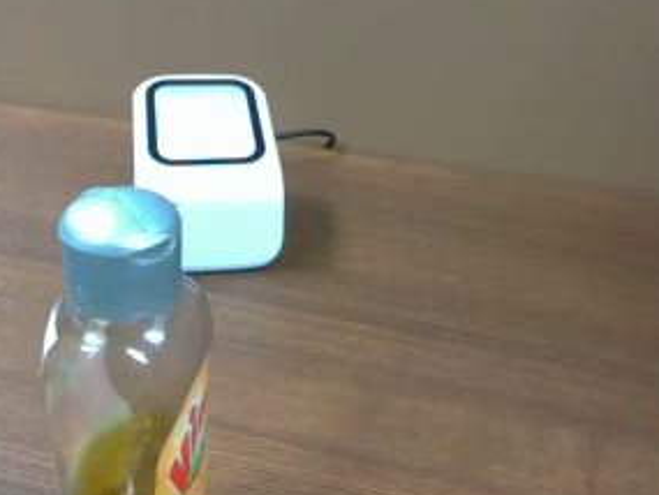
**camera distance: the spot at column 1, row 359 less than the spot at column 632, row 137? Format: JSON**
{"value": true}

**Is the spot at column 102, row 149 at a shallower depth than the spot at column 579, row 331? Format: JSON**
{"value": false}

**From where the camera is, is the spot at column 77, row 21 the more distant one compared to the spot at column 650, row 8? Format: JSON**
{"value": true}

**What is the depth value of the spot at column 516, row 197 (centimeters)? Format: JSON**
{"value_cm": 58.5}

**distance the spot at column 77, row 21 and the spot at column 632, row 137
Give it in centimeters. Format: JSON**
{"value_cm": 47.4}

